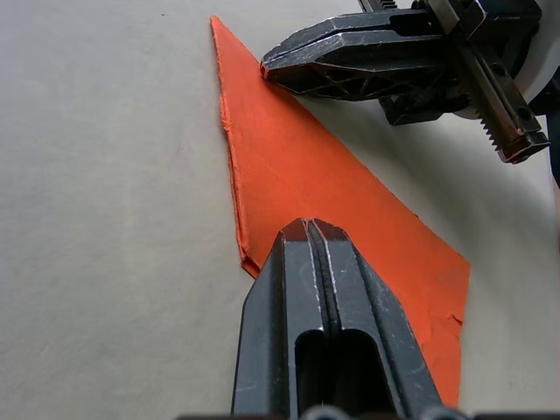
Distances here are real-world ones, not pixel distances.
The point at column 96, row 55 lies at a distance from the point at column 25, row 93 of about 2.6 centimeters.
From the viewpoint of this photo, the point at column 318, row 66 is 12.9 centimeters away.
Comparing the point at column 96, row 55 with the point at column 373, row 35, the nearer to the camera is the point at column 96, row 55.
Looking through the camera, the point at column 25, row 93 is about 9.0 centimeters away.
